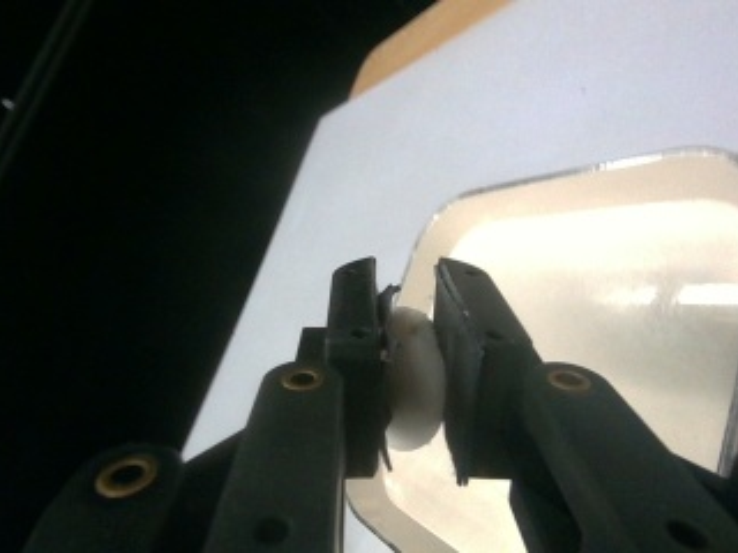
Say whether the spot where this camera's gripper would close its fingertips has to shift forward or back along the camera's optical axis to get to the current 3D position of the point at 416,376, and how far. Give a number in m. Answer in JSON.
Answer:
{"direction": "back", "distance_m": 0.020}

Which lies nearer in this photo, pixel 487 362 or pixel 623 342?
pixel 487 362

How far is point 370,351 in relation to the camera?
79 millimetres

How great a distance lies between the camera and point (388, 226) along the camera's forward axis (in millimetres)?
324

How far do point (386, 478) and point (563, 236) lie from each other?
0.429 ft

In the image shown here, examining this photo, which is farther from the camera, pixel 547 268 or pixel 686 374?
pixel 547 268

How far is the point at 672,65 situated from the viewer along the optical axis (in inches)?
7.54

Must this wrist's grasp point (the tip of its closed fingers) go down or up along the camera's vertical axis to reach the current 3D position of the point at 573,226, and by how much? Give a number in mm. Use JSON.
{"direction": "up", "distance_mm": 26}

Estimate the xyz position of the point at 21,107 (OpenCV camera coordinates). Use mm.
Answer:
(-667, -326, 938)

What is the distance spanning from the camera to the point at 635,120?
196 millimetres

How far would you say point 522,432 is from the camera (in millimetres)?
75

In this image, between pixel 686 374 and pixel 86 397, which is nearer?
pixel 686 374

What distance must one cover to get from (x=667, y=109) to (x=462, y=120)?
0.133 m

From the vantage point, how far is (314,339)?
9.3cm

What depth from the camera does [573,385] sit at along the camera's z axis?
0.072 m

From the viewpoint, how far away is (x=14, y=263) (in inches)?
36.56

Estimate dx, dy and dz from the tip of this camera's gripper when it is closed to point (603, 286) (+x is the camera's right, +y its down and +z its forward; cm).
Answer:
(7.5, -0.3, 6.3)

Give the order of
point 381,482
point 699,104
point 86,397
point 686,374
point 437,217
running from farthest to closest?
point 86,397 > point 437,217 > point 381,482 > point 699,104 > point 686,374

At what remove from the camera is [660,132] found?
0.184 metres

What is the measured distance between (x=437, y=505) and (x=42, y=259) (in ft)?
3.307

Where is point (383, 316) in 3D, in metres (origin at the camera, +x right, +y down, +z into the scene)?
(0.003, 0.008, 0.100)

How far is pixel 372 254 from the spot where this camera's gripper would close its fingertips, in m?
0.218

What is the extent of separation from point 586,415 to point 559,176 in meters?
0.146

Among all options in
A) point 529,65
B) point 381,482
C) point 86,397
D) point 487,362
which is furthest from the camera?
point 86,397

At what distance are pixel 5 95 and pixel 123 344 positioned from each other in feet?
1.747

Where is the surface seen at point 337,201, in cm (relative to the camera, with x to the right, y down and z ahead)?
(-2.6, -6.2, 41.5)

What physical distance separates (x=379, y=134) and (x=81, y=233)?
0.823 metres
